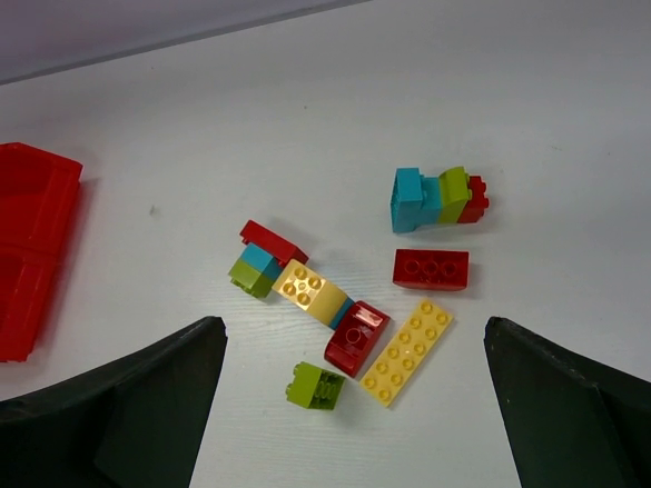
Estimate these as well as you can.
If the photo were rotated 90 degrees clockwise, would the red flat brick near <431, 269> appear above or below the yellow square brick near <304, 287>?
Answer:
below
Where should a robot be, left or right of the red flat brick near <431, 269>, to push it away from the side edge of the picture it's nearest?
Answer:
right
